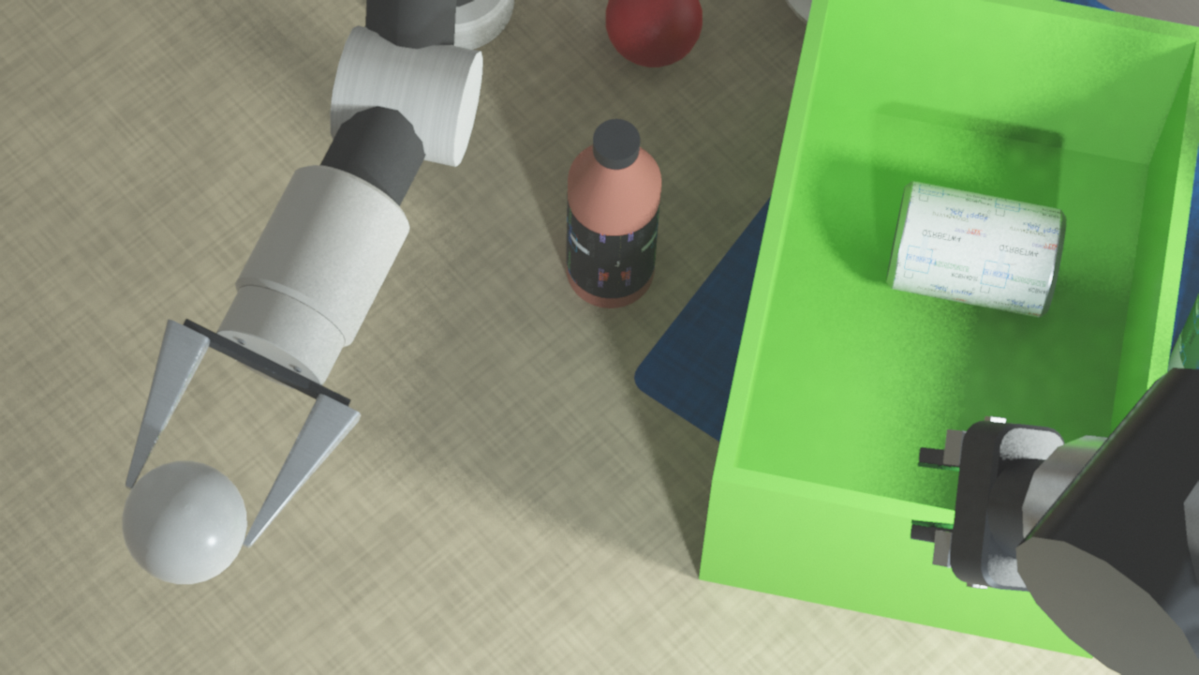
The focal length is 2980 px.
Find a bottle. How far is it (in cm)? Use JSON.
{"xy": [613, 217], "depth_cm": 192.0}
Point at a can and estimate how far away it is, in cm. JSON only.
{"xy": [977, 249], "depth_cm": 197.8}
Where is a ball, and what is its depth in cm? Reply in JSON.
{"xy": [184, 522], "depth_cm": 157.3}
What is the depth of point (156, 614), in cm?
193.5
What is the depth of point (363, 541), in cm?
196.0
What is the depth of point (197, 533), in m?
1.575
